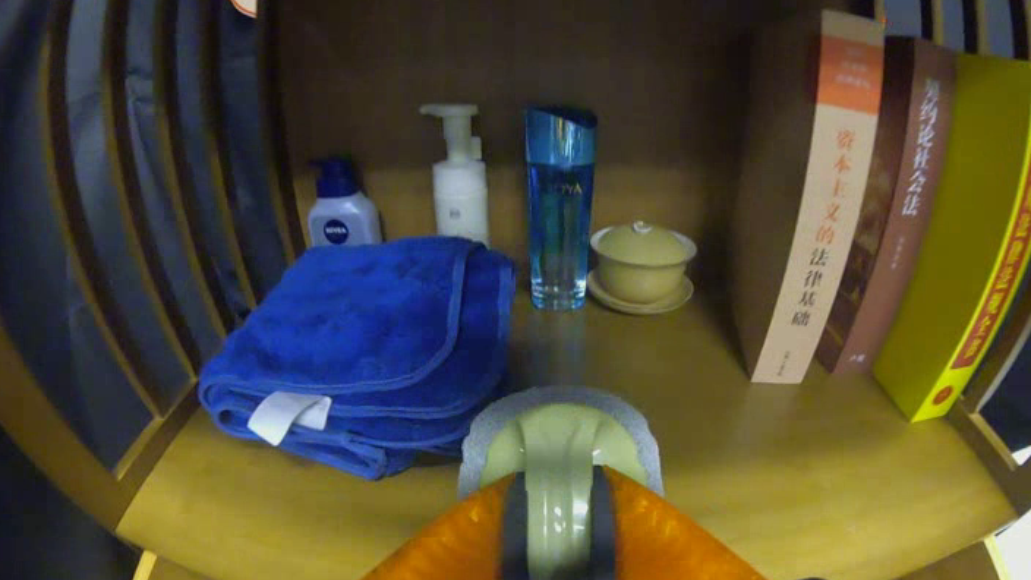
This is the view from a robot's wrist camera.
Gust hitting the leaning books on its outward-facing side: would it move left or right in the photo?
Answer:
left
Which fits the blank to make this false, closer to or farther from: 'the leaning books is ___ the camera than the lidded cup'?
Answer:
farther from
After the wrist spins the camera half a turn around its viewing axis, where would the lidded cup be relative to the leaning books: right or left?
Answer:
right
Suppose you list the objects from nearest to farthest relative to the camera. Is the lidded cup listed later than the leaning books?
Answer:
yes
